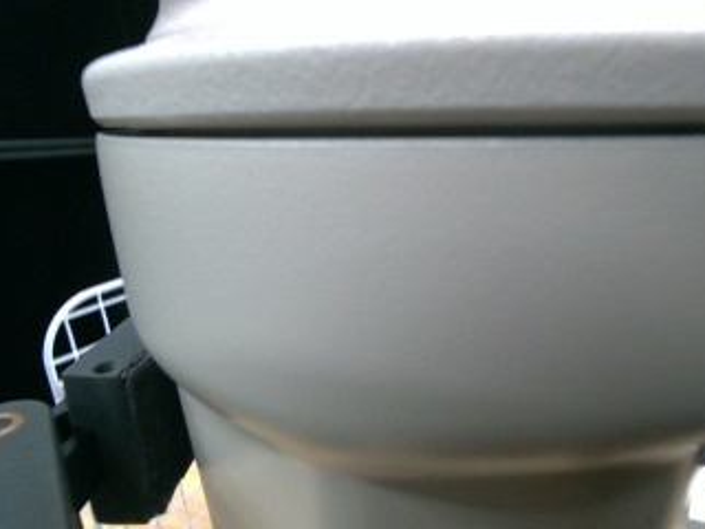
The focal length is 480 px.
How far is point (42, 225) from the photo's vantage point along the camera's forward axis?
1.106 m

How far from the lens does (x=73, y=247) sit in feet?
3.805

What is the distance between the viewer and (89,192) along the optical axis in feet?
3.905

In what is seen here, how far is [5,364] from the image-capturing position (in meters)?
1.056

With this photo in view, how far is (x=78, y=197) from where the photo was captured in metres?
1.167

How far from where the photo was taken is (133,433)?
7.2cm

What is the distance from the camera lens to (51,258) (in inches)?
44.15

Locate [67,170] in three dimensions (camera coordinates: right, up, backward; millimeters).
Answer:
(-646, 214, -1145)

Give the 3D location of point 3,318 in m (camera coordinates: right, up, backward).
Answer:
(-0.717, -0.112, -1.049)

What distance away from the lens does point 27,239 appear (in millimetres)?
1078

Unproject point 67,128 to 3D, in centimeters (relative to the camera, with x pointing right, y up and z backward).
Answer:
(-64.3, 30.8, -113.9)

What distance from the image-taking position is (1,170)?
3.394 ft
